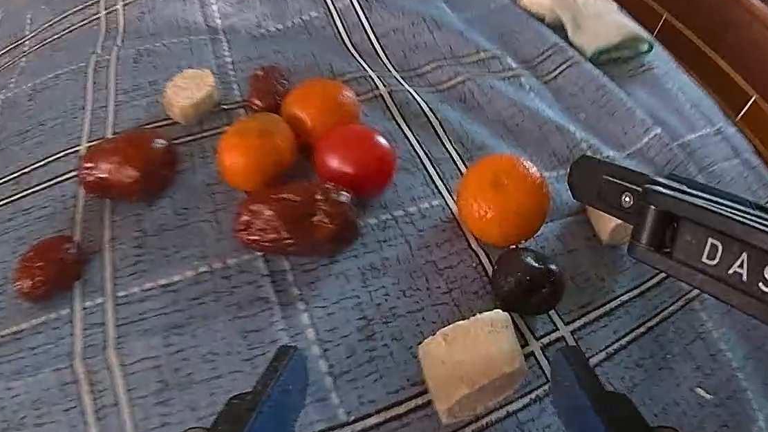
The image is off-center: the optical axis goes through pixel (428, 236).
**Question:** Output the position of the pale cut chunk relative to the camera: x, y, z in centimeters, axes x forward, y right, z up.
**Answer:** (11.1, 1.1, -3.7)

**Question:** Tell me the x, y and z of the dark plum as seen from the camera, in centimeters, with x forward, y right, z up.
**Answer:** (14.3, 3.4, -1.5)

